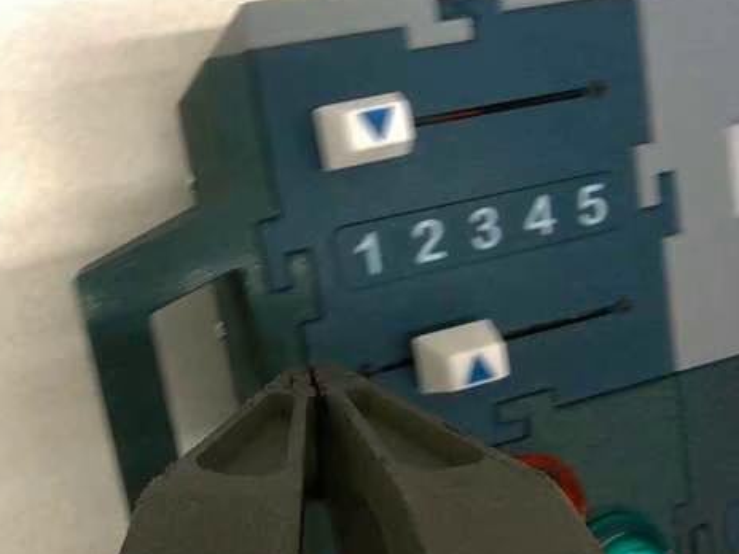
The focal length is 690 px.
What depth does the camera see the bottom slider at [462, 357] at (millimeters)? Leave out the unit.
160
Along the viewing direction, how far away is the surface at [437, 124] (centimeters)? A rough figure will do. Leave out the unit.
17
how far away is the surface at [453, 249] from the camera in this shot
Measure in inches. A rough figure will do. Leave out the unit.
7
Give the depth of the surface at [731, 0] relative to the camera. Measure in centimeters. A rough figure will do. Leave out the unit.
19
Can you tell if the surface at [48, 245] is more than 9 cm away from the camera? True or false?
True
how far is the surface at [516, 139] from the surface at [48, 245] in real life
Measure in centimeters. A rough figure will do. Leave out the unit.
15
